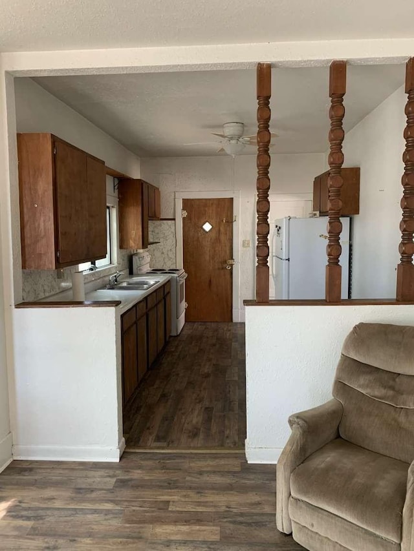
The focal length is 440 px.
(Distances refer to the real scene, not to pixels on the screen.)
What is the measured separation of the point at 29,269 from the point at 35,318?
414mm

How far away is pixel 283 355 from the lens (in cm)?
274

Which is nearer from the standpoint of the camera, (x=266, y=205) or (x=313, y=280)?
(x=266, y=205)

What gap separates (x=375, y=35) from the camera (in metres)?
2.51

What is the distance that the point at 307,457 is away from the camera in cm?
209

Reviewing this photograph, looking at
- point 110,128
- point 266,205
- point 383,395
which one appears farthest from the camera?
point 110,128

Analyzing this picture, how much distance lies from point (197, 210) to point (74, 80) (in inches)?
149

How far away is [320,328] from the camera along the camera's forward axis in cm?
271

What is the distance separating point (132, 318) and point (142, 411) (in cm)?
78

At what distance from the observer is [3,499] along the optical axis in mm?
2443

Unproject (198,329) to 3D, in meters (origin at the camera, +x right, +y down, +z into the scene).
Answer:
(-0.13, 0.81, 6.53)

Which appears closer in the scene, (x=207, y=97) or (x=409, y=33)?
(x=409, y=33)

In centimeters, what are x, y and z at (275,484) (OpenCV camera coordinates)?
(40, 122, 256)

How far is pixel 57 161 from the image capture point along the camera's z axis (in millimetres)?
2893

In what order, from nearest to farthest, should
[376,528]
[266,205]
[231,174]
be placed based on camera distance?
[376,528] < [266,205] < [231,174]

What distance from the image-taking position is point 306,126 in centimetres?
484

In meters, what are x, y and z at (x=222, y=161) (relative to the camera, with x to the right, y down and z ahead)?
(0.23, -1.76, 6.72)

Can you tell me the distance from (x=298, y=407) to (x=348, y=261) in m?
2.70

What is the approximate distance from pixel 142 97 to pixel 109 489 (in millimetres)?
2996

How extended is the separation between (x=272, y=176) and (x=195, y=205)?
128cm

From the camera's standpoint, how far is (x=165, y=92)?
358 cm

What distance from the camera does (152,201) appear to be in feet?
20.2
